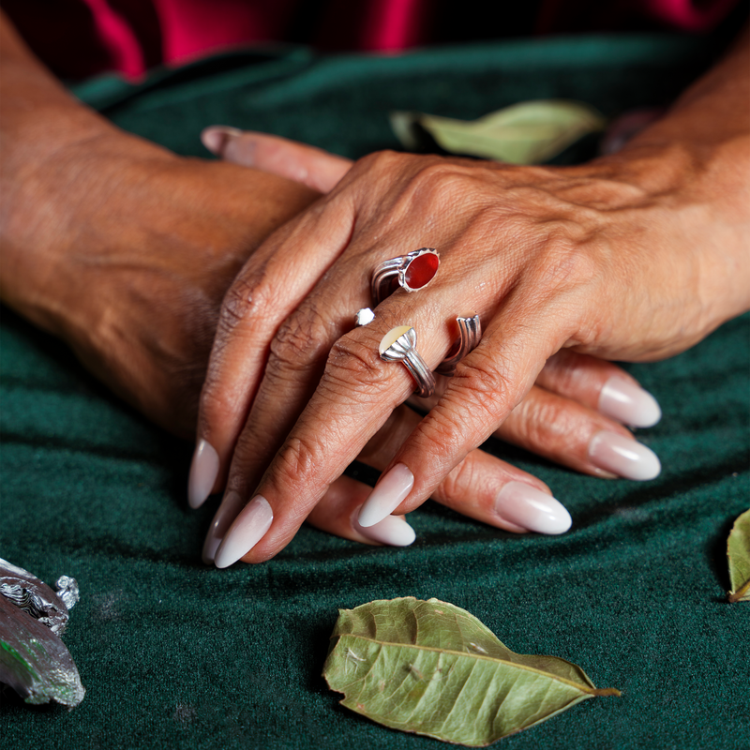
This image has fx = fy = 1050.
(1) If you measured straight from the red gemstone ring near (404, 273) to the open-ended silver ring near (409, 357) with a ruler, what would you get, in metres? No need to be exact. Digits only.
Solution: 0.02
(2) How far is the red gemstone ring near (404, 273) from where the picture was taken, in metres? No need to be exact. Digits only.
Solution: 0.27
